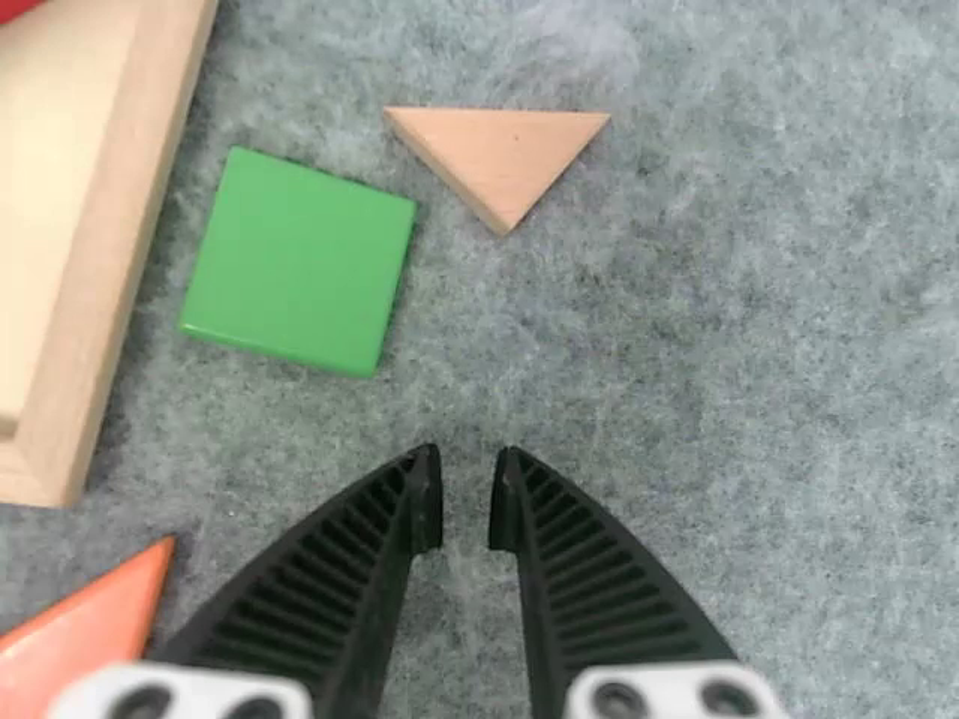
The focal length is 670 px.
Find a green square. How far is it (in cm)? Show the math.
Location: (304, 246)
Edge pixels: (204, 238), (394, 292)
Size in pixels = √((394 - 204)² + (292 - 238)²) = 198 px
True size ≈ 3.4 cm
Depth = focal length × true size / size in pixels = 670 × 3.4 / 198 = 11.5 cm
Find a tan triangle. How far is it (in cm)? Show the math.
Location: (501, 158)
Edge pixels: (493, 229), (497, 111)
Size in pixels = √((497 - 493)² + (229 - 111)²) = 118 px
True size ≈ 2.3 cm
Depth = focal length × true size / size in pixels = 670 × 2.3 / 118 = 13.1 cm
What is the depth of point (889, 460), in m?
0.161
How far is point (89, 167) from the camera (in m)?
0.117
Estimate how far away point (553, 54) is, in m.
0.144
